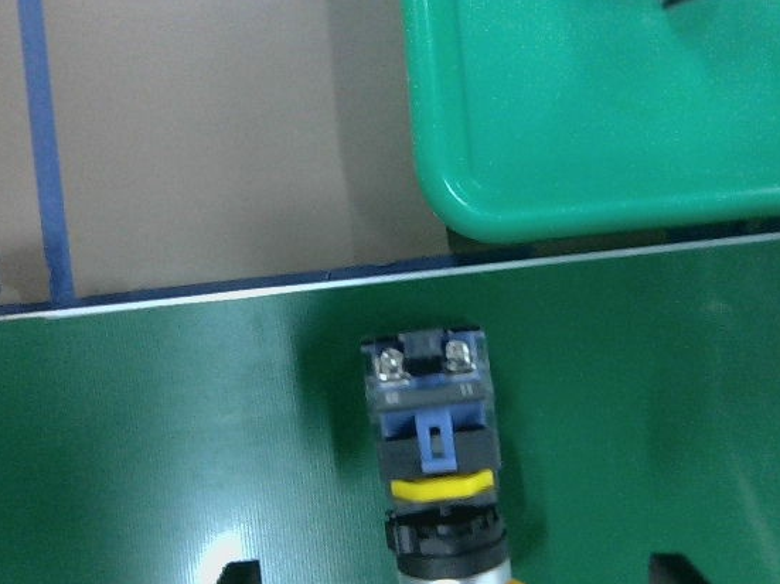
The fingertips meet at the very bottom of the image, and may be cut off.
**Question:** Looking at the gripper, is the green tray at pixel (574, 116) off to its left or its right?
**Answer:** right

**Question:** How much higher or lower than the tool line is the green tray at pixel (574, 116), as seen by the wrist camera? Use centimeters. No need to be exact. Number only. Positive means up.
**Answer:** 13

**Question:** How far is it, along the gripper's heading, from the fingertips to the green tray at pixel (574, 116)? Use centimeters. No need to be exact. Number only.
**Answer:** 10

